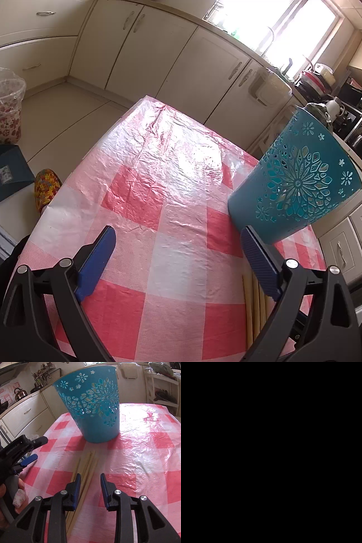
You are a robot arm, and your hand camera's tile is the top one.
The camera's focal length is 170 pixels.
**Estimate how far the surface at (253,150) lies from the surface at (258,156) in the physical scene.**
9.4 centimetres

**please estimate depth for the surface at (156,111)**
29.0 centimetres

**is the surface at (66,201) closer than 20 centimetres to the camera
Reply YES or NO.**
YES

